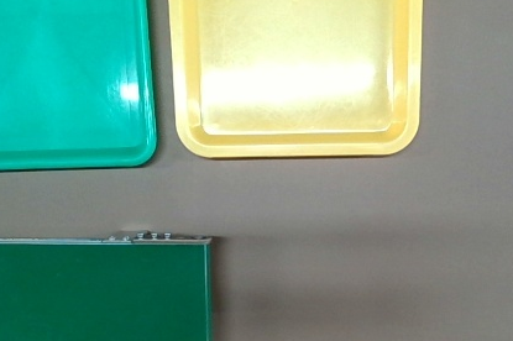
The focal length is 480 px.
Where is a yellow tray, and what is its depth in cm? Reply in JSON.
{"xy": [297, 30], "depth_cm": 52.3}
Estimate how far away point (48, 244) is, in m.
0.506
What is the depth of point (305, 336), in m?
0.588
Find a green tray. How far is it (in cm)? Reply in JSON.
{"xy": [32, 22], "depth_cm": 53.0}
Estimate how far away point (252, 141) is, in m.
0.537
